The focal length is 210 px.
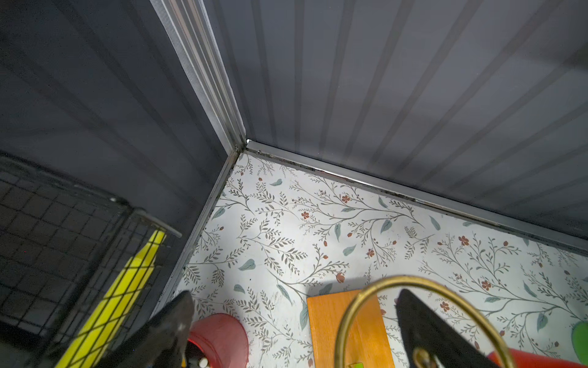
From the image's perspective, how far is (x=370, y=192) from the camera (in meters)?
0.445

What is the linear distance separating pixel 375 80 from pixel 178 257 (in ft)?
1.478

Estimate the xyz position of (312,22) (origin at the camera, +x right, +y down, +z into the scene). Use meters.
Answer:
(0.022, -0.184, 0.251)

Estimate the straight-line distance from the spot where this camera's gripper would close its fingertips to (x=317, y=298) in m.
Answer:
0.291

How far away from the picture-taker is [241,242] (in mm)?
408

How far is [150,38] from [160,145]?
13.1 cm

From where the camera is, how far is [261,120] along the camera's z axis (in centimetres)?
45.0

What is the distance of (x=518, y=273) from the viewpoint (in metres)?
0.382

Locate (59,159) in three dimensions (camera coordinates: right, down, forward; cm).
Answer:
(-22.8, -2.3, 20.0)

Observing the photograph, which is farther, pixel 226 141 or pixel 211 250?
pixel 226 141

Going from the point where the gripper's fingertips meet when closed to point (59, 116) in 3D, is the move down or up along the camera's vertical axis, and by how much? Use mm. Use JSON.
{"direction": "up", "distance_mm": 110}

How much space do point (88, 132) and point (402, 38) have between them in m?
0.357

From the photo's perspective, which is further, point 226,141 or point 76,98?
point 226,141

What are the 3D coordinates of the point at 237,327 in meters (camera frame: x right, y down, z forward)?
(-0.092, 0.216, 0.333)

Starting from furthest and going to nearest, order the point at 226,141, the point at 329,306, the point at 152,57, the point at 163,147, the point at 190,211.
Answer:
the point at 226,141 > the point at 190,211 > the point at 329,306 > the point at 163,147 > the point at 152,57

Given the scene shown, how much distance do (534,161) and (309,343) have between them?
0.442 meters

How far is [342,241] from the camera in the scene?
0.407 meters

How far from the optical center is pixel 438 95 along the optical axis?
0.276 metres

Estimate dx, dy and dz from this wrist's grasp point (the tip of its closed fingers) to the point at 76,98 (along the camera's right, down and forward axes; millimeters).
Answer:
(-212, -129, 107)

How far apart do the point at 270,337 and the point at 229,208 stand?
233 mm

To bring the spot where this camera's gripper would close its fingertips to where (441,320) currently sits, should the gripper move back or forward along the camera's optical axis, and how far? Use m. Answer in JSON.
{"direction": "back", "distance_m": 0.020}

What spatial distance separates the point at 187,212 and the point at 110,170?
0.186 meters

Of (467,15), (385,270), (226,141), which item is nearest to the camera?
(467,15)

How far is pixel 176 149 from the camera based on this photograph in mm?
350

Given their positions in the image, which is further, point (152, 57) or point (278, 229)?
point (278, 229)

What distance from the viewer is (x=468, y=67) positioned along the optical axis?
23.7 centimetres

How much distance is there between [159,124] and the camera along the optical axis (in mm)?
303
